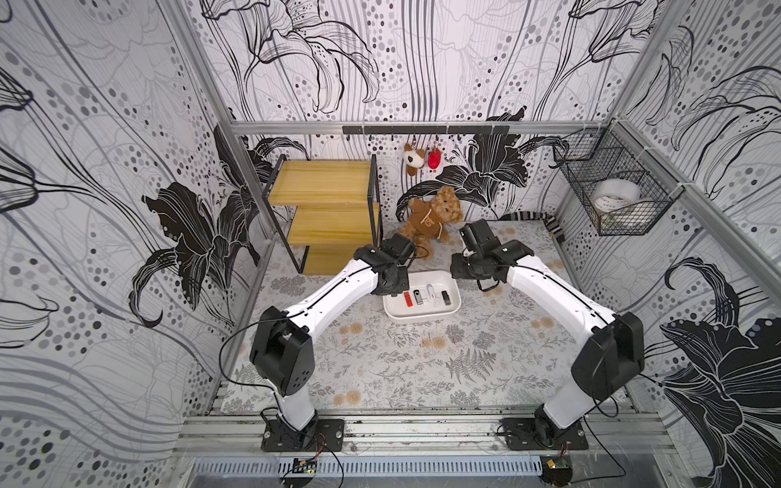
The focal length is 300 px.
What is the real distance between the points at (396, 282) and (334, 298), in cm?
23.6
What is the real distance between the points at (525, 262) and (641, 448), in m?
0.60
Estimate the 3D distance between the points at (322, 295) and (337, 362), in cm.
45.1
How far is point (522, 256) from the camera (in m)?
0.58
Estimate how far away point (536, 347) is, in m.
0.90
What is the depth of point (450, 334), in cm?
93.0
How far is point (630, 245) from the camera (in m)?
0.89
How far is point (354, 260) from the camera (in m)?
0.58
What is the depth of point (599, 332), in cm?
45.2
